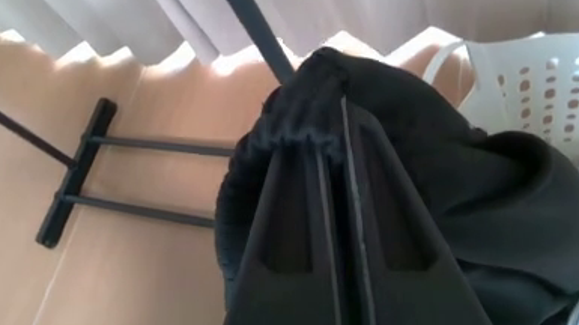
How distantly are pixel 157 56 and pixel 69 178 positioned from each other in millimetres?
384

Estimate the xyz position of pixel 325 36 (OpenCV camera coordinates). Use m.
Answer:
(0.084, -0.289, 1.108)

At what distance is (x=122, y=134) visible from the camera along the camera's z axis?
4.165ft

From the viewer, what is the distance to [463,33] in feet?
3.147

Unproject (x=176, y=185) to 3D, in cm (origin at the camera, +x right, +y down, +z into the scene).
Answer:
(-25.8, 5.2, 113.3)

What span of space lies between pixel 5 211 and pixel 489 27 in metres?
1.263

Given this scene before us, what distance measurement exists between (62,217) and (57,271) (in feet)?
0.428

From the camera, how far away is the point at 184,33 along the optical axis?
44.62 inches

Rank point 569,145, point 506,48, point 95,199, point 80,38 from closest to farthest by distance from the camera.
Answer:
point 506,48 < point 569,145 < point 95,199 < point 80,38

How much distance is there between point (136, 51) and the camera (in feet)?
4.179

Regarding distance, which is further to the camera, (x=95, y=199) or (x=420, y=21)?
(x=95, y=199)

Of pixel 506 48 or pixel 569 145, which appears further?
pixel 569 145

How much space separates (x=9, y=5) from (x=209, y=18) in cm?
60.3

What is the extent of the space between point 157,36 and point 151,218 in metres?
0.468

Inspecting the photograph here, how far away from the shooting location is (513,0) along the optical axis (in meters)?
0.855

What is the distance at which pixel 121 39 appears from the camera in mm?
1334

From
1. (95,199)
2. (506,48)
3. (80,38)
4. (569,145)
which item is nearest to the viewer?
(506,48)

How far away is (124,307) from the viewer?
104.8 centimetres

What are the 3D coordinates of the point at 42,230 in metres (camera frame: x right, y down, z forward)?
(-0.591, 0.163, 1.180)

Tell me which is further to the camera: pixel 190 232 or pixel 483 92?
pixel 190 232

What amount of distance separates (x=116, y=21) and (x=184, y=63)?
0.205 meters

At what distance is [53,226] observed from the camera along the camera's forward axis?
119.0 centimetres

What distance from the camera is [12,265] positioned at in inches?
47.76
